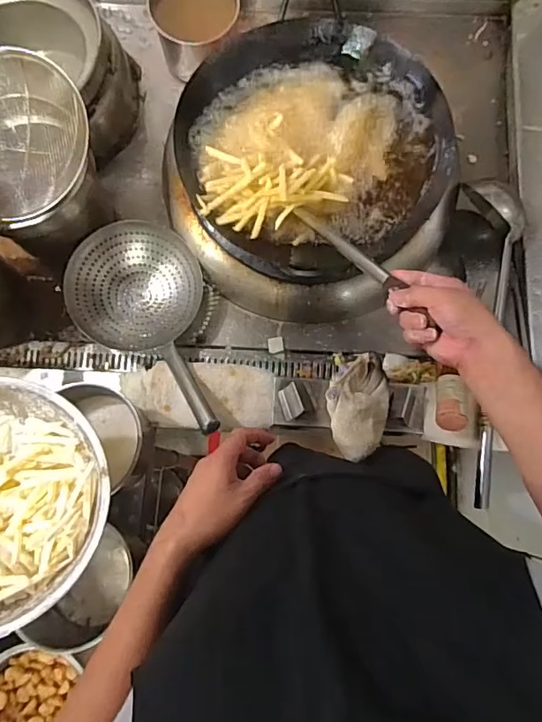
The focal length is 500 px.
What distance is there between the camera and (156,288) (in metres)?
0.956

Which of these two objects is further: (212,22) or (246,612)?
(212,22)

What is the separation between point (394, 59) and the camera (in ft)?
2.815

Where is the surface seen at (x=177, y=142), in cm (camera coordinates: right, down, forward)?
(-14.7, -34.4, 80.2)

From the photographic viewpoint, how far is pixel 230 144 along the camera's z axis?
32.50 inches

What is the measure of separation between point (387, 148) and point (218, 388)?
48.9cm

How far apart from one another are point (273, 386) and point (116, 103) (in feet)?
2.116

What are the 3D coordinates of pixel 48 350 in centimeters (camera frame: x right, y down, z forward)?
(-42.2, -1.9, 95.8)

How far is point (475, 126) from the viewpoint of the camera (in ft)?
3.404

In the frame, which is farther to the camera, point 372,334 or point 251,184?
point 372,334

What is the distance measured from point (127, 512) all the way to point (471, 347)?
0.592m

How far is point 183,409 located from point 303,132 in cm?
50.7

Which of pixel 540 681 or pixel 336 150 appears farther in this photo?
pixel 336 150

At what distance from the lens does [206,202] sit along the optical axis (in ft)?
2.586

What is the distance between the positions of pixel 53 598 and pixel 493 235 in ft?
3.092

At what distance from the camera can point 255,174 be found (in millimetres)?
762

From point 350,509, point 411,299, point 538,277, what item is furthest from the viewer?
point 538,277

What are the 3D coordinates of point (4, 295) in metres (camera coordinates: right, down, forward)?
(-0.510, -0.125, 0.975)

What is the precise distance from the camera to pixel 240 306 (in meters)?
0.950

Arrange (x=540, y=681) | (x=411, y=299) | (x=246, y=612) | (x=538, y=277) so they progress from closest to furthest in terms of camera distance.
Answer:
(x=540, y=681) → (x=246, y=612) → (x=411, y=299) → (x=538, y=277)

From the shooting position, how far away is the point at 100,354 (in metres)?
0.944

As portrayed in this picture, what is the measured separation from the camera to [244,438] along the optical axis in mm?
546

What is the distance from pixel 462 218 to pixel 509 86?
0.301 meters
